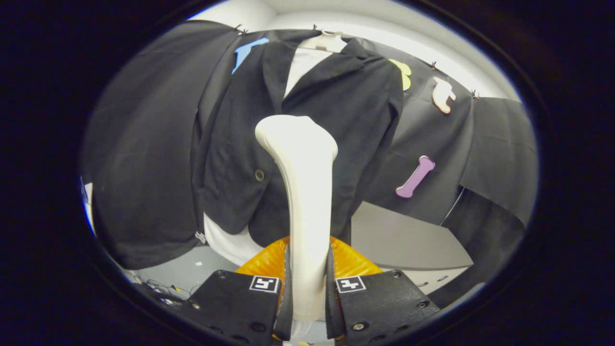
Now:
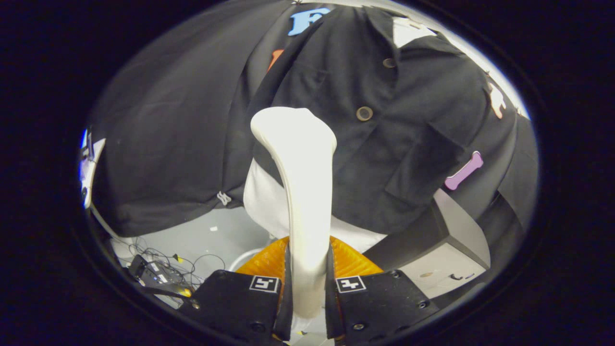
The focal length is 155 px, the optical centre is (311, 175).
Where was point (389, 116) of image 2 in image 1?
[271, 177]
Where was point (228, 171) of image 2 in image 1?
[199, 213]
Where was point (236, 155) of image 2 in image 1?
[202, 199]
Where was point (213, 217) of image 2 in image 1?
[195, 254]
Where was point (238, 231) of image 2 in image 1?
[220, 264]
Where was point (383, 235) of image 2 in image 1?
hidden
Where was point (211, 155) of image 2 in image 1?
[182, 199]
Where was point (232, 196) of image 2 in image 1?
hidden
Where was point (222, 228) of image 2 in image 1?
[206, 263]
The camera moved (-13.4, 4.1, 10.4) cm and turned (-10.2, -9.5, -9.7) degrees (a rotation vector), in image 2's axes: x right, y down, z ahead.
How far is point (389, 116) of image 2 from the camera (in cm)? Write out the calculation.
In image 1: (271, 177)
Lens distortion: too large to triangulate
Estimated depth ≈ 18.5 cm
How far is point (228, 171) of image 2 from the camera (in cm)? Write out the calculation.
In image 1: (199, 213)
Lens distortion: too large to triangulate
Estimated depth ≈ 102.4 cm
